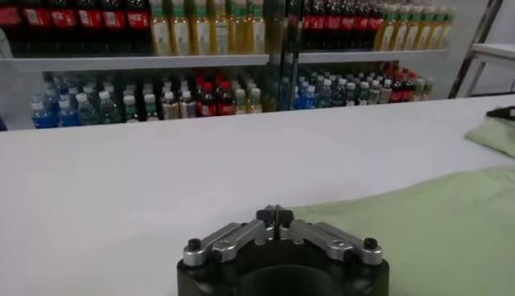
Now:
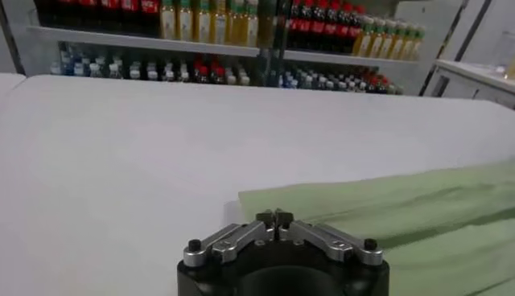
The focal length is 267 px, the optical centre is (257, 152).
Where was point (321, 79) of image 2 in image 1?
[340, 81]
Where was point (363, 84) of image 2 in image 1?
[388, 82]
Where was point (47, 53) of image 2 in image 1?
[28, 87]
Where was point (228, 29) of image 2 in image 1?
[230, 36]
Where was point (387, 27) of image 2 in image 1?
[411, 14]
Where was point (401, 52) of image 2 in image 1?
[429, 40]
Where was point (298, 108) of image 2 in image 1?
[357, 140]
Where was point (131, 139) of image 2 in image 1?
[93, 263]
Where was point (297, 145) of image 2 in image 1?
[389, 222]
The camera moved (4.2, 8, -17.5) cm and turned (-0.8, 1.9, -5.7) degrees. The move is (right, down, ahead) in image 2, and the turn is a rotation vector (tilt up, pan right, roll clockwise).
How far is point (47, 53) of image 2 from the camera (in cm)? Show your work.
In image 1: (28, 87)
Lens distortion: small
Without the rotation = (28, 87) rotated by (0.8, -1.9, 5.7) degrees = (19, 57)
Disparity in x = 19 - 47 = -28 px
Pixels from centre = 19 - 257 = -238 px
Depth = (focal length · move right - pixels from centre · move ahead) / disparity = (267 · 4.2 - (-238) · (-17.5)) / (-28) = (1121.4 - 4165) / (-28) = -3043.6 / (-28) = 108.7 cm
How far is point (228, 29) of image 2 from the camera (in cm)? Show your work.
In image 1: (230, 36)
Lens distortion: small
Without the rotation = (230, 36) rotated by (0.8, -1.9, 5.7) degrees = (233, 29)
Disparity in x = 233 - 228 = 5 px, too small to triangulate
Estimated depth ≈ 119.3 cm
